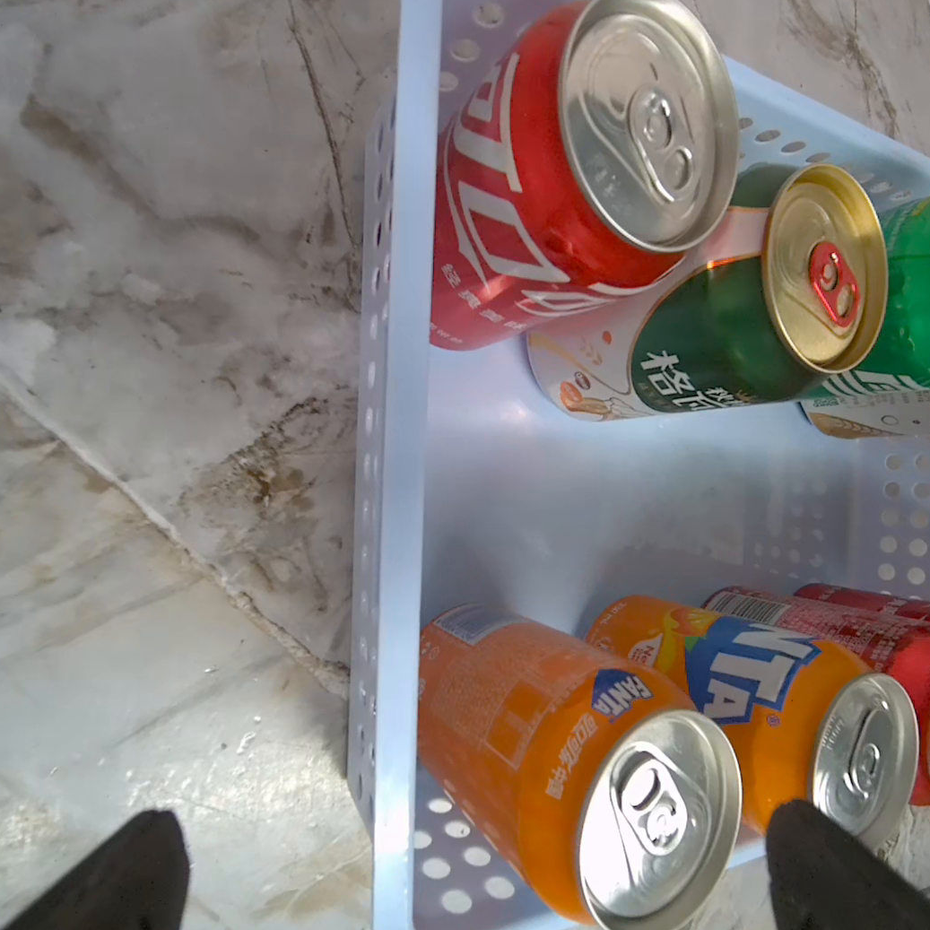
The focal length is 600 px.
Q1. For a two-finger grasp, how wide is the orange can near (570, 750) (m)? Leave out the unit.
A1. 0.062

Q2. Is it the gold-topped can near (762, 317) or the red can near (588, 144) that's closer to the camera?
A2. red can

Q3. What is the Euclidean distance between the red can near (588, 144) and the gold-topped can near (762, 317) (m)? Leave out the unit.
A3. 0.067

